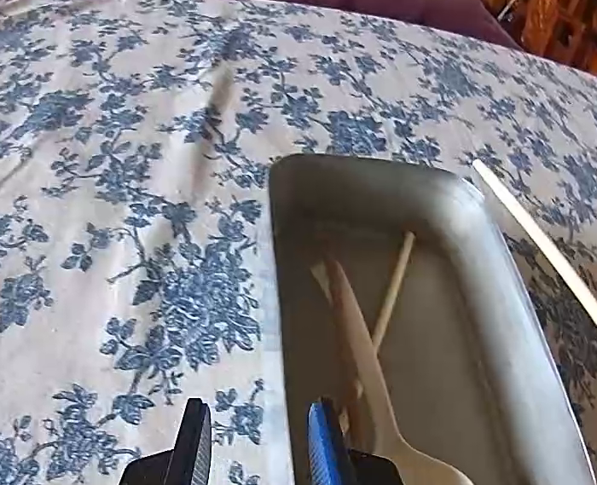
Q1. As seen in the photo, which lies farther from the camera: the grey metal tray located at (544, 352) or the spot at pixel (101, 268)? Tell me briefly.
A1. The spot at pixel (101, 268), I'd say.

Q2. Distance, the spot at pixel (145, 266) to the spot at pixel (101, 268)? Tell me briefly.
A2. Approximately 2.4 cm.

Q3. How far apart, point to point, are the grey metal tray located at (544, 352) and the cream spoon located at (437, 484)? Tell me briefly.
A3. Around 7.4 cm.

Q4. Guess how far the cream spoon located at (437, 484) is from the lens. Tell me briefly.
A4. Close to 19.5 cm.

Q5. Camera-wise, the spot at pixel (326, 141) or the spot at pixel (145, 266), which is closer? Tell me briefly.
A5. I'd say the spot at pixel (145, 266).

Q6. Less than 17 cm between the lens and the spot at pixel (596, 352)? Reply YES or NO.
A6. NO

